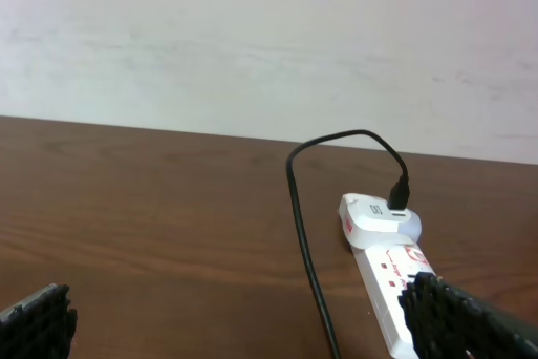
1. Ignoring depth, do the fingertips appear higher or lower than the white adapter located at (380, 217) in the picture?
lower
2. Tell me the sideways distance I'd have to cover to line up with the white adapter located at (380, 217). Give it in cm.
right: 14.6
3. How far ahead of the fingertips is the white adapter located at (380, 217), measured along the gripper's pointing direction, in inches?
8.5
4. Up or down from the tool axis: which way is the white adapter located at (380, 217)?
down
